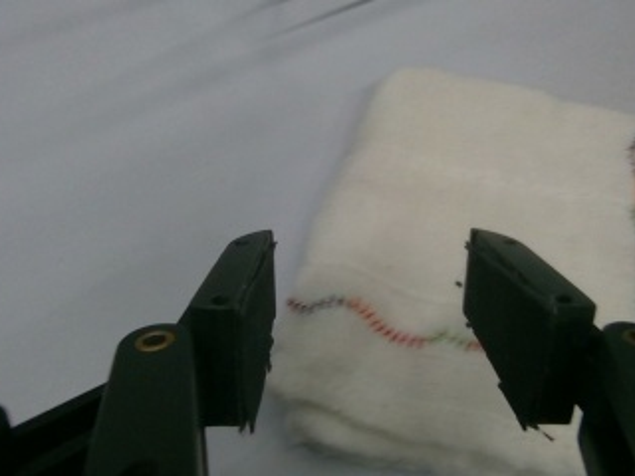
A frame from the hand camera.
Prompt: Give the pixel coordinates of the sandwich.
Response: No sandwich visible

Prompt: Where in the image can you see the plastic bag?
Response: Can't see any plastic bag

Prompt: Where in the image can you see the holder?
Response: Not in view

